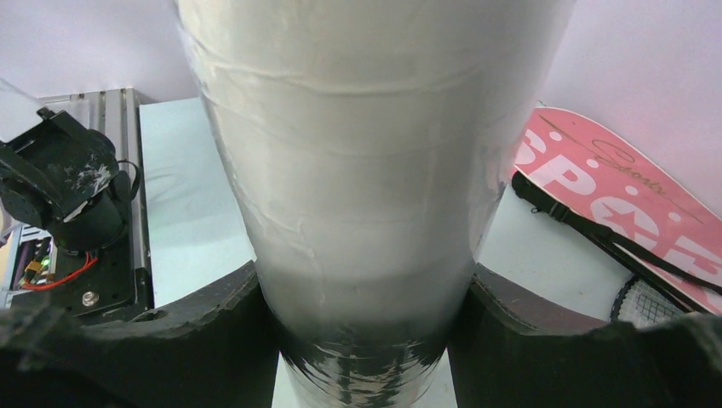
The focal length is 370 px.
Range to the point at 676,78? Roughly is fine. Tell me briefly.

That's 53 cm.

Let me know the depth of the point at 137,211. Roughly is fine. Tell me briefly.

44 cm, roughly.

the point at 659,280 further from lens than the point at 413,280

Yes

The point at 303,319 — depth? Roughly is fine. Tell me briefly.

Approximately 9 cm.

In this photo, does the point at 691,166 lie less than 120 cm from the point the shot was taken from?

Yes

